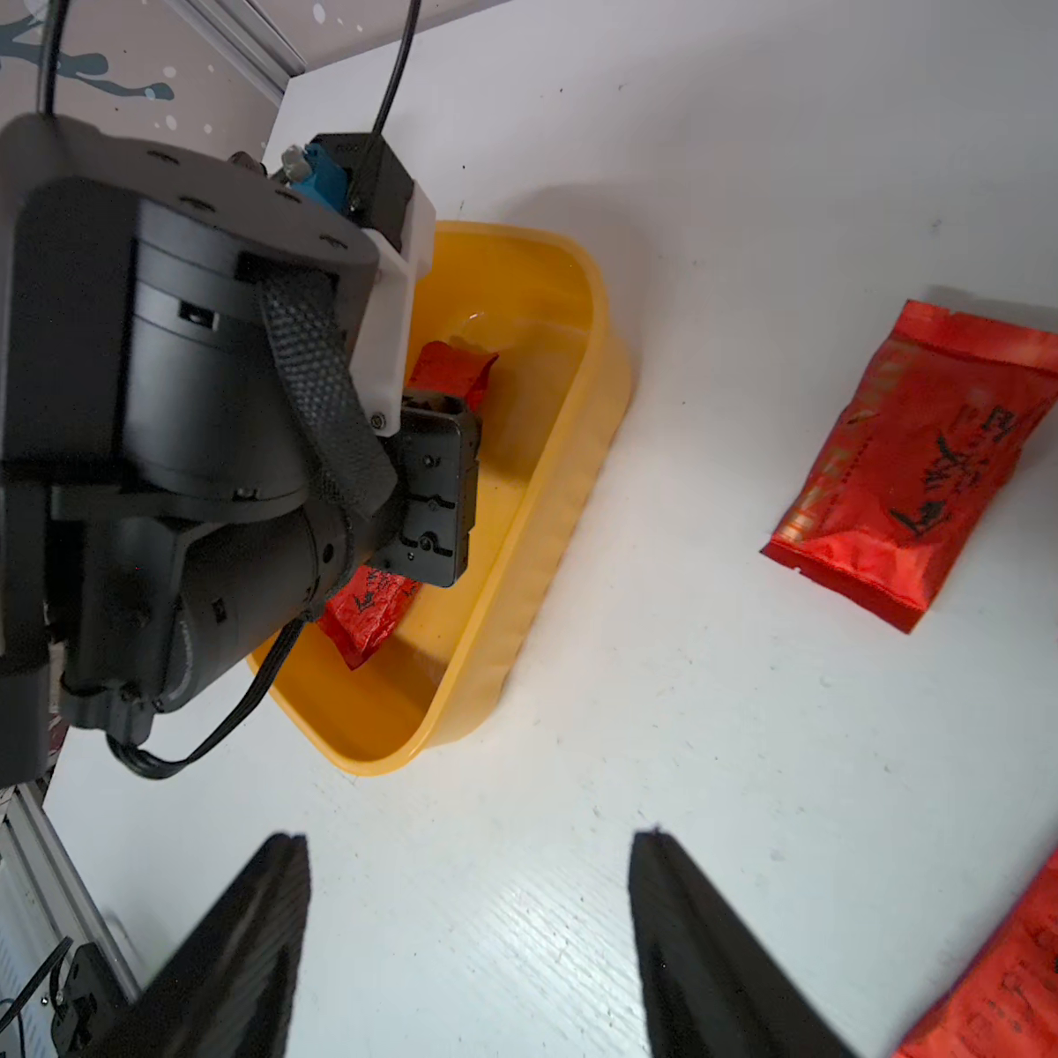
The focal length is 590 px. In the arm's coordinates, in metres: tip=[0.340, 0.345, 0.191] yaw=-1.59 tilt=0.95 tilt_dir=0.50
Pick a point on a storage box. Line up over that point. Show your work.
Storage box: pixel (569, 510)
Going straight down, the gripper lands at: (724, 789)
Gap right in the picture ≈ -0.052 m
Gap up in the picture ≈ 0.114 m
Picture right, in the arm's axes = (cos(yaw), sin(yaw)) = (cos(-1.59), sin(-1.59)) = (-0.019, -1.000)
Picture up, in the arm's axes = (-sin(yaw), cos(yaw)) = (1.000, -0.019)
Move = gap right * picture right + gap up * picture up = -0.052 * (-0.019, -1.000) + 0.114 * (1.000, -0.019) = (0.115, 0.050) m
Goal = tip + move = (0.340, 0.345) + (0.115, 0.050) = (0.455, 0.395) m
Length of the move = sqrt(0.115^2 + 0.050^2) = 0.125 m
Lined up before the move (within 0.02 m)? 0.125 >= 0.02, so no
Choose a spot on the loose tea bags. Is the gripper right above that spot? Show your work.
Loose tea bags: pixel (923, 466)
Going straight down, the gripper lands at: (724, 789)
Gap right in the picture ≈ 0.082 m
Gap up in the picture ≈ 0.103 m
Picture right, in the arm's axes = (cos(yaw), sin(yaw)) = (cos(-1.59), sin(-1.59)) = (-0.019, -1.000)
Picture up, in the arm's axes = (-sin(yaw), cos(yaw)) = (1.000, -0.019)
Move = gap right * picture right + gap up * picture up = 0.082 * (-0.019, -1.000) + 0.103 * (1.000, -0.019) = (0.101, -0.084) m
Goal = tip + move = (0.340, 0.345) + (0.101, -0.084) = (0.441, 0.261) m
Length of the move = sqrt(0.101^2 + (-0.084)^2) = 0.131 m
Lined up (within 0.02 m)? 0.131 >= 0.02, so no
